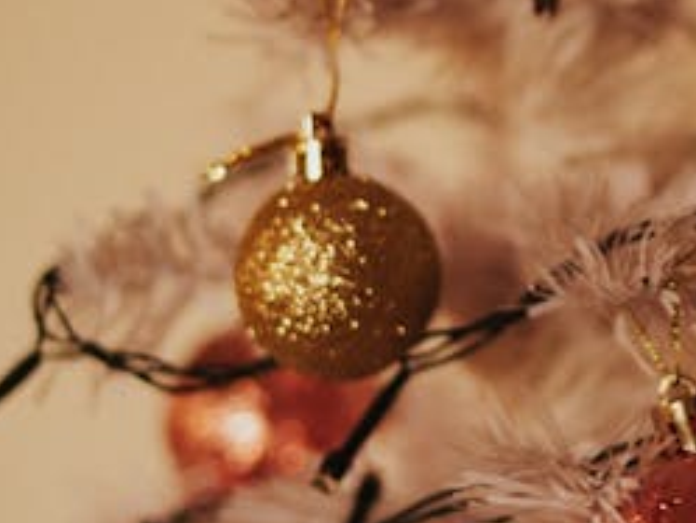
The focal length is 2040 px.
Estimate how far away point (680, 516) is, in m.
0.35
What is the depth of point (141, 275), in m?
0.47
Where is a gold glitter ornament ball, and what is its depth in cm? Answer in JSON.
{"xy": [336, 269], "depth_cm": 39.4}
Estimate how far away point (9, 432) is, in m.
0.57
